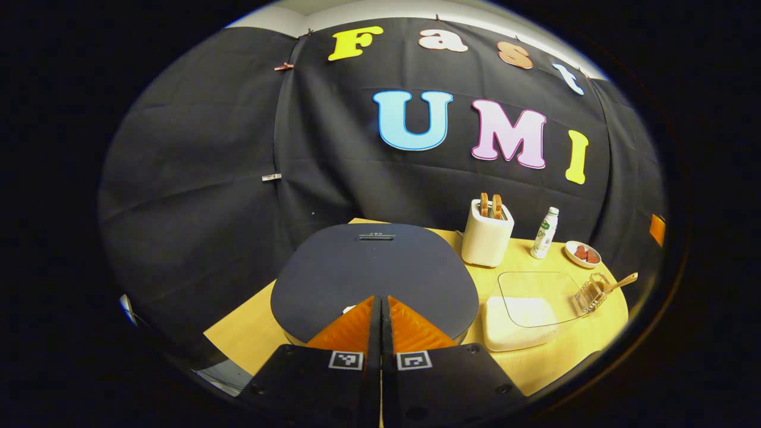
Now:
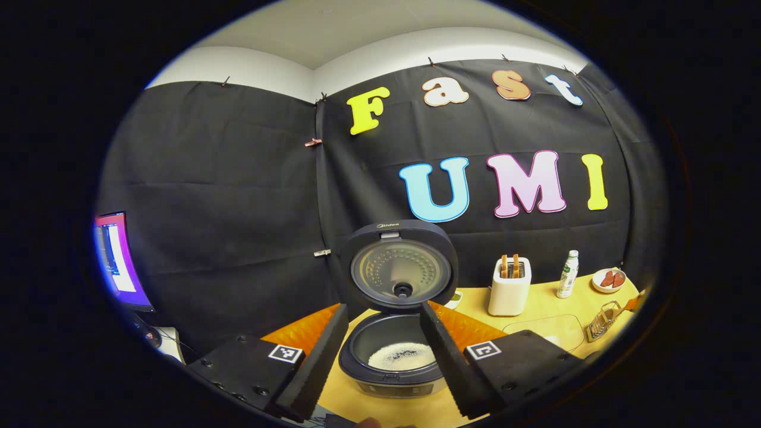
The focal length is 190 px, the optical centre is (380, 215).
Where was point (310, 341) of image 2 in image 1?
on the gripper
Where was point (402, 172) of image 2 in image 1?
[377, 96]
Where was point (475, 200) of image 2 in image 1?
[453, 135]
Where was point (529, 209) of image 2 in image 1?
[508, 158]
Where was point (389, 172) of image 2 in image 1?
[363, 94]
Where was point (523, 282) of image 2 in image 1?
[505, 226]
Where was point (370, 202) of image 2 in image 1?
[335, 124]
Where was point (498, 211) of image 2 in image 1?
[475, 151]
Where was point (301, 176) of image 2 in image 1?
[262, 96]
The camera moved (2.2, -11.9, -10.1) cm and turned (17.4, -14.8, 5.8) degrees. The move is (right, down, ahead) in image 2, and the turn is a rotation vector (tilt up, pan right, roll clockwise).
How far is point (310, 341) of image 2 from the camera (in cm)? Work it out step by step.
In image 1: it moves with the camera, so can't triangulate
Depth by eye ~ 7.9 cm
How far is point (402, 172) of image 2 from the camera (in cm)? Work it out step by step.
In image 1: (377, 96)
Lens distortion: too large to triangulate
Depth by eye ~ 89.7 cm
